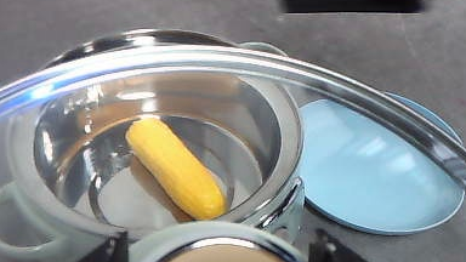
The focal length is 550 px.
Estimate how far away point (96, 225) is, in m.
0.379
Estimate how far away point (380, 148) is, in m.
0.609
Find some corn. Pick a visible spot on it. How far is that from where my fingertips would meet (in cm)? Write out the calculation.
Where the fingertips would meet: pixel (220, 248), depth ≈ 13.3 cm
Corn: pixel (177, 170), depth ≈ 47.8 cm
Ahead = object depth - fingertip depth = 47.8 - 13.3 = 34.5 cm
Right of the fingertips ≈ -3.7 cm
Down from the fingertips ≈ 0.2 cm
Straight-line distance = √(ahead² + right² + down²) = √(34.5² + (-3.7)² + 0.2²) = 34.7 cm
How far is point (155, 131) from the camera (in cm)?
50.3
